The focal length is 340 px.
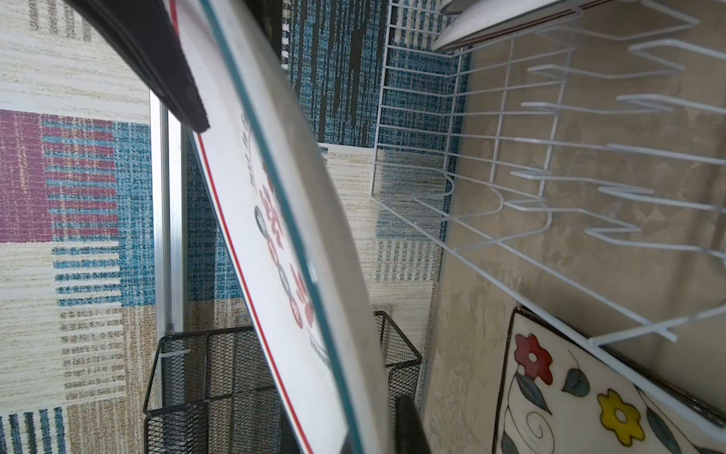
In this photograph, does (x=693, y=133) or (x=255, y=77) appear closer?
(x=255, y=77)

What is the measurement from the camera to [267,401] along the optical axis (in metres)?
0.54

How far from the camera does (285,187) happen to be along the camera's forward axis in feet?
0.21

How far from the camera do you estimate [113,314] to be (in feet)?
1.54

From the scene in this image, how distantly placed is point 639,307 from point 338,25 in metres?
0.44

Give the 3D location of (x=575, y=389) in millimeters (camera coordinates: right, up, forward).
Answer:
(174, -124, 270)

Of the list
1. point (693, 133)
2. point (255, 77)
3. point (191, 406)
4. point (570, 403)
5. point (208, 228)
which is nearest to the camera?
point (255, 77)

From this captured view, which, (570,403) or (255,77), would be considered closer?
(255,77)

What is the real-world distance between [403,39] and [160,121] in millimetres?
319

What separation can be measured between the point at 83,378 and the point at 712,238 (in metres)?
0.67

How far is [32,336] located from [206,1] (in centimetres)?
54.9

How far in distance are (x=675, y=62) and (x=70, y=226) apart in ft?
2.01

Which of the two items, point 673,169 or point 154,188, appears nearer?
point 673,169

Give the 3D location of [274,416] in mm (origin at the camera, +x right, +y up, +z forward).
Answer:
(-21, -42, 86)

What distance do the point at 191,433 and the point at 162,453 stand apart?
28mm

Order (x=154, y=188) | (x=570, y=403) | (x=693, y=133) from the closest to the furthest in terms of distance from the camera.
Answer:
1. (x=693, y=133)
2. (x=570, y=403)
3. (x=154, y=188)

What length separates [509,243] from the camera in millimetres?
391

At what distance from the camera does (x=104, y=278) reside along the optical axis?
1.495 feet

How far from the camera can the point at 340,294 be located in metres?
0.06

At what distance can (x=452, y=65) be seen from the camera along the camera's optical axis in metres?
0.50

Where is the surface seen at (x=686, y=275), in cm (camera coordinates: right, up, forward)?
(22.7, -3.2, 22.3)

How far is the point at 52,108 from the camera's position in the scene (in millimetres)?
400

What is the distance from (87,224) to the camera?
1.430 ft
